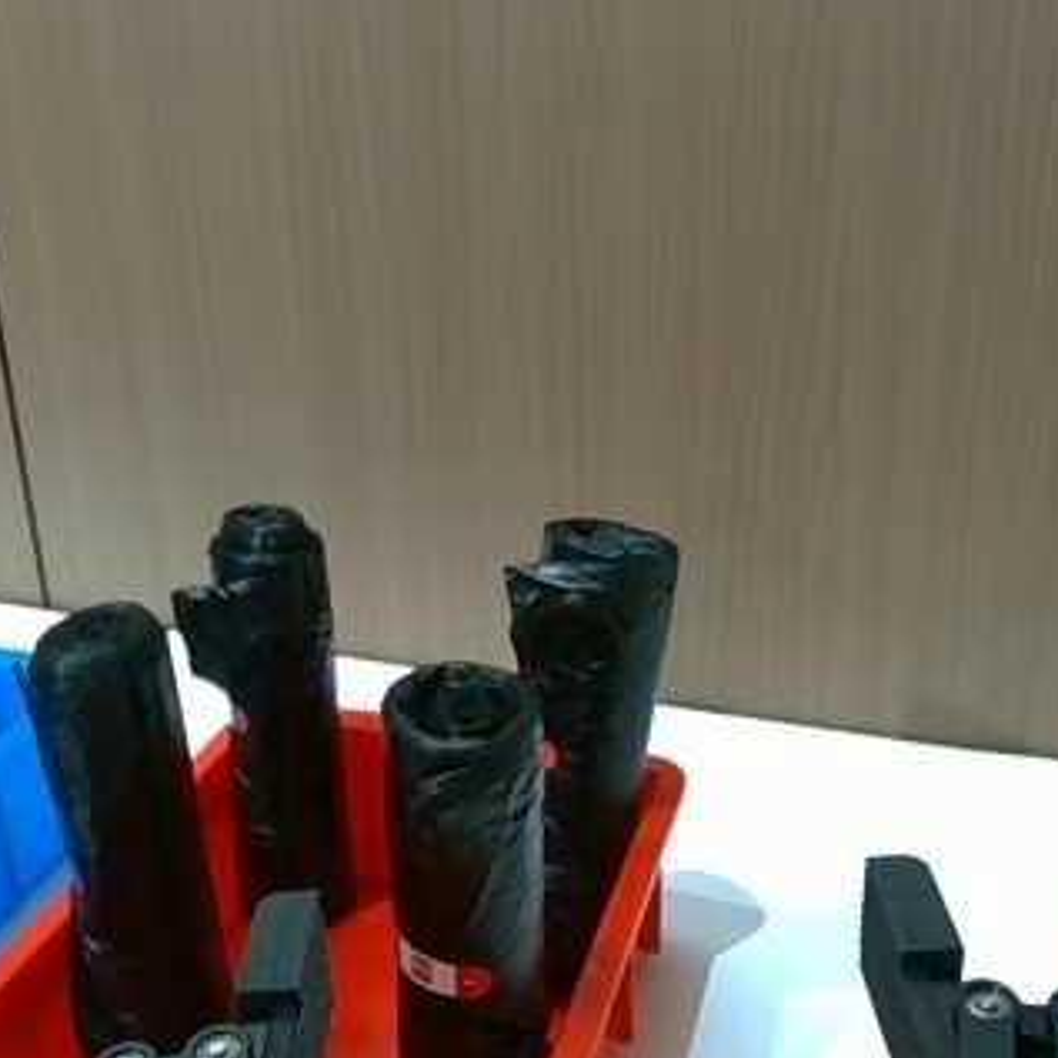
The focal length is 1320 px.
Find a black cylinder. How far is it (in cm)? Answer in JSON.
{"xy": [462, 725], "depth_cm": 34.2}
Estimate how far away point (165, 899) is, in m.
0.39
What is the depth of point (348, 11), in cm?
58.7
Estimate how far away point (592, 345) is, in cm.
60.8
